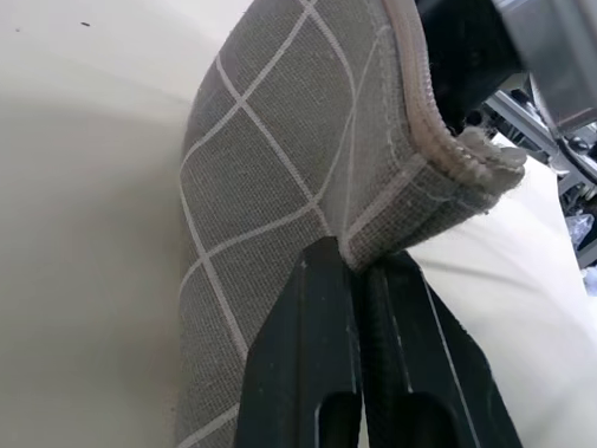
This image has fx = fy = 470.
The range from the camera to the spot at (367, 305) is 7.1 cm.
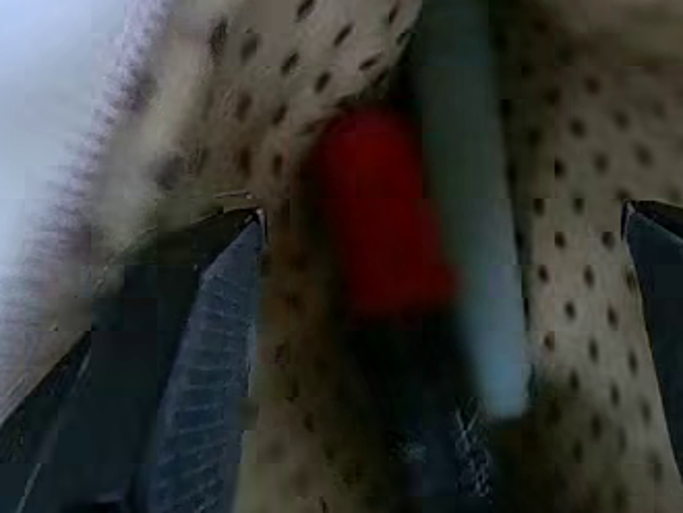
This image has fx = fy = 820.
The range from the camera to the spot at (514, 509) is 16.0 cm.
